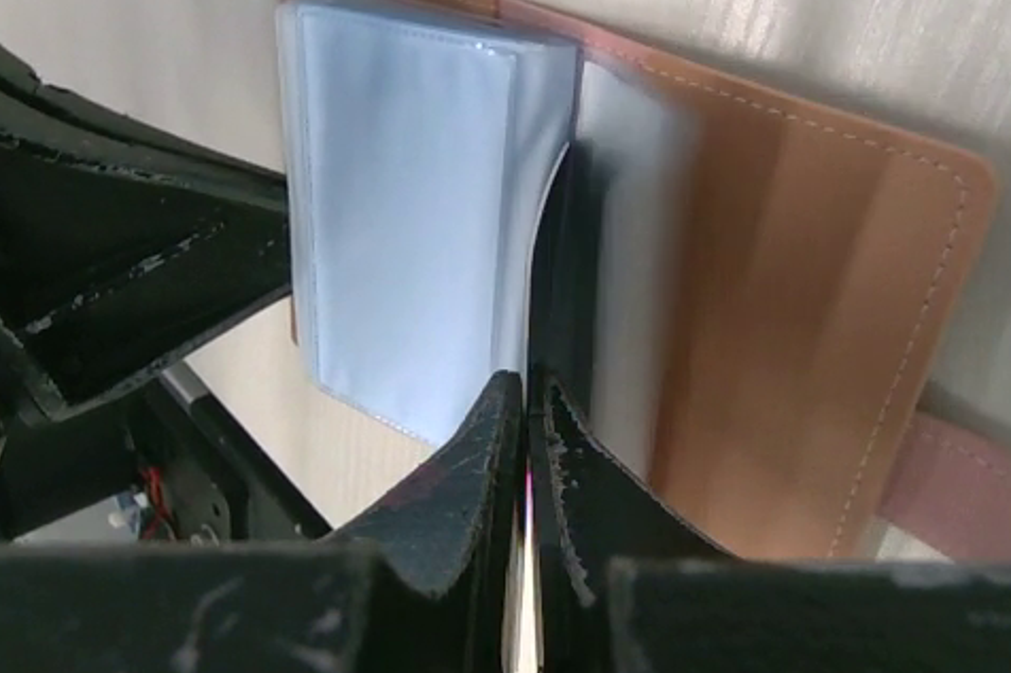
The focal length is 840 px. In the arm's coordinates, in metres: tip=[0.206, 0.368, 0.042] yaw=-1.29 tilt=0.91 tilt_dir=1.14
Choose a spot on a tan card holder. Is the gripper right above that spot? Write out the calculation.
Tan card holder: pixel (835, 226)
Going straight down, the gripper lands at: (612, 350)
Error right in the image ≈ 0.041 m
Error up in the image ≈ 0.034 m
Image right, in the arm's axes = (cos(yaw), sin(yaw)) = (cos(-1.29), sin(-1.29)) = (0.277, -0.961)
Image up, in the arm's axes = (-sin(yaw), cos(yaw)) = (0.961, 0.277)
Move = error right × image right + error up × image up = 0.041 × (0.277, -0.961) + 0.034 × (0.961, 0.277) = (0.044, -0.030) m
Goal = tip + move = (0.206, 0.368) + (0.044, -0.030) = (0.250, 0.338) m
Length of the move = √(0.044² + (-0.030)²) = 0.053 m
Lined up (within 0.02 m)? 0.053 ≥ 0.02, so no
